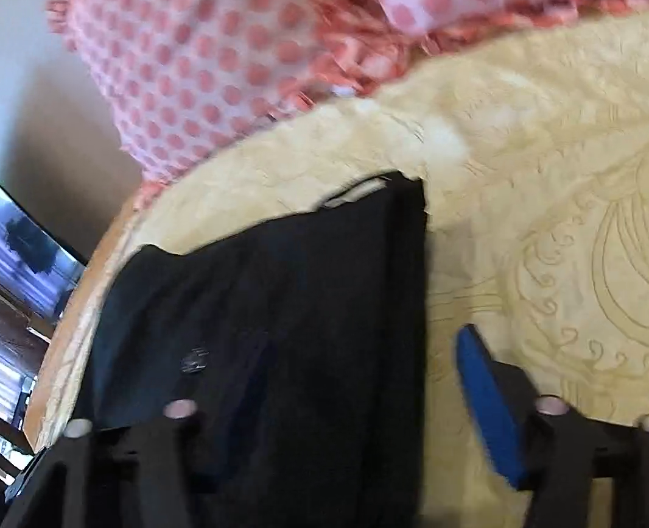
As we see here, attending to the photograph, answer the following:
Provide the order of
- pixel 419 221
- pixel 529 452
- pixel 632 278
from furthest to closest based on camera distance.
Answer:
pixel 419 221
pixel 632 278
pixel 529 452

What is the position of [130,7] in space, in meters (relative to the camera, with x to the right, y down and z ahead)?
(-0.261, -0.318, 0.350)

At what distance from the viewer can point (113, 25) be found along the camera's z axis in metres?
0.376

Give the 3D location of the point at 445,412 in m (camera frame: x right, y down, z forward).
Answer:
(0.040, 0.052, 0.117)

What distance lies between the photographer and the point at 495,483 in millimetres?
92

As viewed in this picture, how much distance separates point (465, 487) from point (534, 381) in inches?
1.61

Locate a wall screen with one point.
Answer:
(13, 232)

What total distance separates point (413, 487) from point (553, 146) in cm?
15.9

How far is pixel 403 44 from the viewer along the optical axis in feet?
0.943

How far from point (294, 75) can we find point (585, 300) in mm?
343

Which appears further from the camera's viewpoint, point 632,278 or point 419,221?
point 419,221

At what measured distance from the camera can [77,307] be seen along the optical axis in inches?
20.21

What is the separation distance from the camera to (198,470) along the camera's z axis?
67mm

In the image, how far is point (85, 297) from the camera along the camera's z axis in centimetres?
51.0

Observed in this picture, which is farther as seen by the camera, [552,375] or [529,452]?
[552,375]

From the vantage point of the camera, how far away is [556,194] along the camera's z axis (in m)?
0.135

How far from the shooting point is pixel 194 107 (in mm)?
411

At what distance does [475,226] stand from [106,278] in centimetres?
50.4
